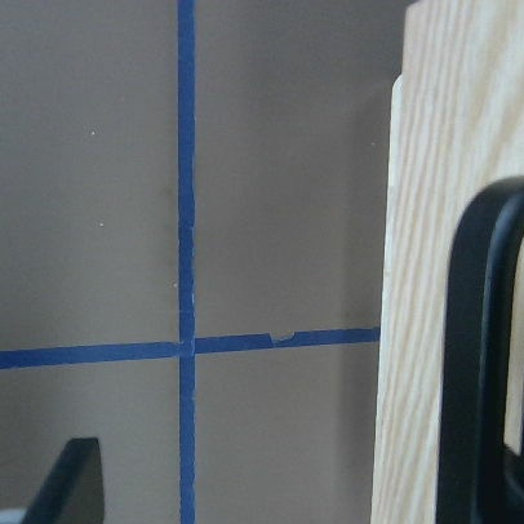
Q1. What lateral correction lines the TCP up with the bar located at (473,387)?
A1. Around 0.036 metres to the right.

